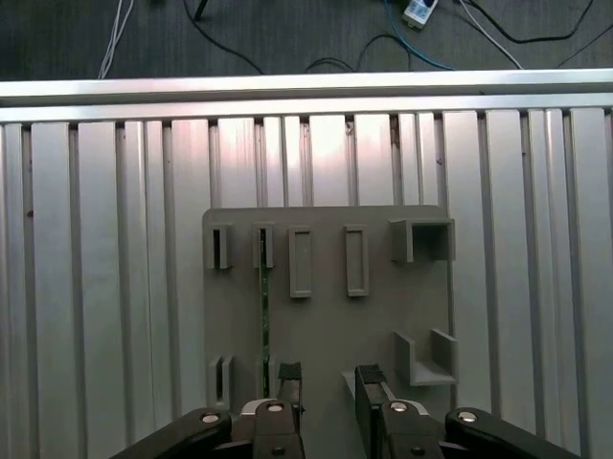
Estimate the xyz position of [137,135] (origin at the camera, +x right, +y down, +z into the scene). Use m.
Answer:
(-0.144, -0.086, 0.325)

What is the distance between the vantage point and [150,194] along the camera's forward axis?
1.064 feet

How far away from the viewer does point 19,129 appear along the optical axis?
1.055 ft

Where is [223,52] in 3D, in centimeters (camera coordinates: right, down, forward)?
(-25.1, -56.8, 116.8)

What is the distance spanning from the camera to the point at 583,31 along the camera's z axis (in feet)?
4.098

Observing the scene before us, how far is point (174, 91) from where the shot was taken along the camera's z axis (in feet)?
1.065

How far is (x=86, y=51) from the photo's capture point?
116.3cm

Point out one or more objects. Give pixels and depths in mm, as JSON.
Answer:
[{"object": "dark floor", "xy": [288, 38], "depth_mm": 1177}]

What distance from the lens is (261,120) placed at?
33.4 centimetres

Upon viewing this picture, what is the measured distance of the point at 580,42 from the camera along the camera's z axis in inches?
49.12

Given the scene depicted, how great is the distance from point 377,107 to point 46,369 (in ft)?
1.185

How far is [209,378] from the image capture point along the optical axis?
0.295 m

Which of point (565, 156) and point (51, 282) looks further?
point (565, 156)

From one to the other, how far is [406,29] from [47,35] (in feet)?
3.688

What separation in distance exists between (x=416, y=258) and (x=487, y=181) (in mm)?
98

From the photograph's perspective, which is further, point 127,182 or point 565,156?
point 565,156

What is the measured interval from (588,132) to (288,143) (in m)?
0.272
